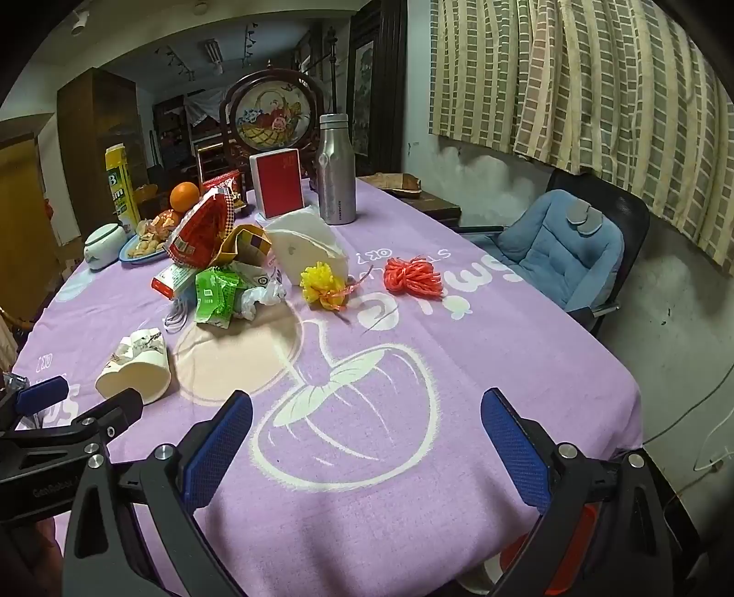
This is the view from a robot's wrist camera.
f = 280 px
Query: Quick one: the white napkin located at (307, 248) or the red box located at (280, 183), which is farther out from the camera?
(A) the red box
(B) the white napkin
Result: (A) the red box
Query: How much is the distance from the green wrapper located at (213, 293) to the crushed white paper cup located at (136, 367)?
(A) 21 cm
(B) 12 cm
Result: (B) 12 cm
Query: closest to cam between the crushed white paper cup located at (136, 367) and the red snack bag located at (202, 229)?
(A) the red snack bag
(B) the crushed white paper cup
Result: (B) the crushed white paper cup
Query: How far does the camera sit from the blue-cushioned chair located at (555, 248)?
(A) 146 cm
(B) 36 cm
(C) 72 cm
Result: (C) 72 cm
